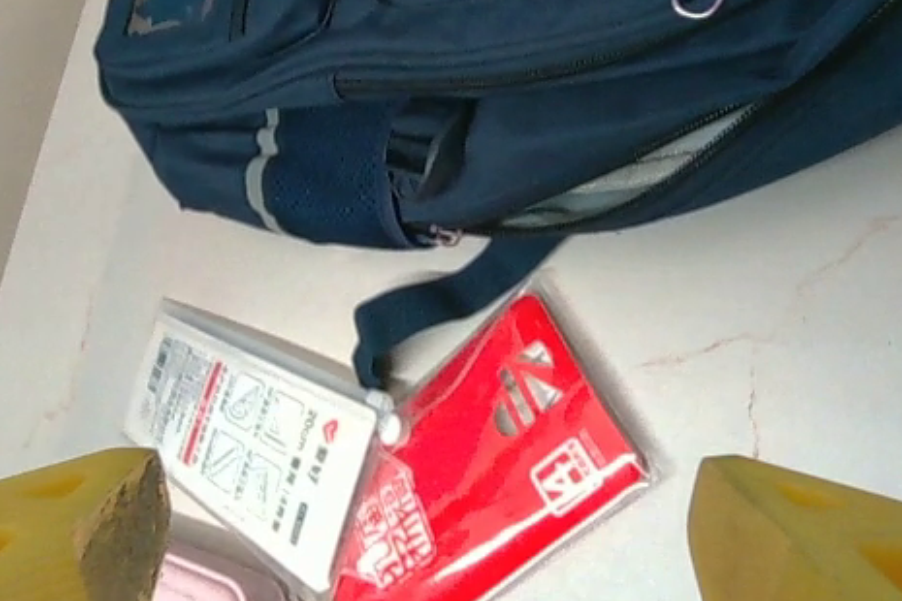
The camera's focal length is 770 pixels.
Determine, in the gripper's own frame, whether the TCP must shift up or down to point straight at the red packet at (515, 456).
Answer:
Down
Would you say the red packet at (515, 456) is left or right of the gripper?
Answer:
Right
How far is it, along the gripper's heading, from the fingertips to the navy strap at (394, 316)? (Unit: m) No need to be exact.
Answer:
0.19 metres
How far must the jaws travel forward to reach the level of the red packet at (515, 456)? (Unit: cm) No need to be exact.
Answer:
13 centimetres
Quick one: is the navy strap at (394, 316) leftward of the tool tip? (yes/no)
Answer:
Yes
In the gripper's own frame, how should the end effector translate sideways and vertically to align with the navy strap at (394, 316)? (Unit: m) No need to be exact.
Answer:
Left by 0.01 metres / down by 0.10 metres
